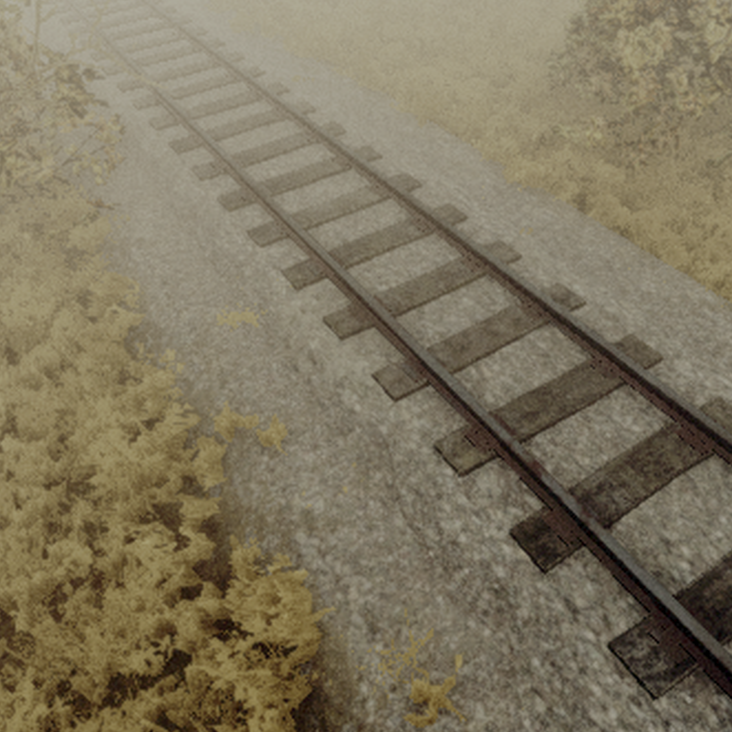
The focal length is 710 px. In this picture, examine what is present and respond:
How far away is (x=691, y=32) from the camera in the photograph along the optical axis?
9.96 metres

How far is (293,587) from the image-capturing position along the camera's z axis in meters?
5.87

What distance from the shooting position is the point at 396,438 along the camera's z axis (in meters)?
6.65

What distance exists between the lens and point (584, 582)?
18.4ft

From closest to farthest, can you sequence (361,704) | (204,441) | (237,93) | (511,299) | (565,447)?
1. (361,704)
2. (565,447)
3. (204,441)
4. (511,299)
5. (237,93)

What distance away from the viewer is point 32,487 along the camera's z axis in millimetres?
7001

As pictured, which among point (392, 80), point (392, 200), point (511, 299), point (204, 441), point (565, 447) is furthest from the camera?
point (392, 80)

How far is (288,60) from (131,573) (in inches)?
429

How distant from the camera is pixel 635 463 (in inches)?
245

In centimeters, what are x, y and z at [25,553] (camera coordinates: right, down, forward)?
(-294, 157, 635)

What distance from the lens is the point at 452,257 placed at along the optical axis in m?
8.49

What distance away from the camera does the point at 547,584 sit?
560cm

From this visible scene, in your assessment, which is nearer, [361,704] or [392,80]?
[361,704]

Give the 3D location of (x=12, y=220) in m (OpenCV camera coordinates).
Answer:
(-5.30, -2.21, 10.32)

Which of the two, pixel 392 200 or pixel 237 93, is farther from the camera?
pixel 237 93

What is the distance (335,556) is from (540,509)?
1713 mm

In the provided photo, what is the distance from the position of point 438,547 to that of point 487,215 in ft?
15.6

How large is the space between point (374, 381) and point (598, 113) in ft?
23.1

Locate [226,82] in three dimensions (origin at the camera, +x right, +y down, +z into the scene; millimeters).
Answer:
(-2603, -5296, 12555)

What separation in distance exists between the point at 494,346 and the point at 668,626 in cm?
298

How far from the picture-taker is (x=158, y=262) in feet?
29.7

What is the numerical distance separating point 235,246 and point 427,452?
4026 millimetres

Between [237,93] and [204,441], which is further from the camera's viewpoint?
[237,93]
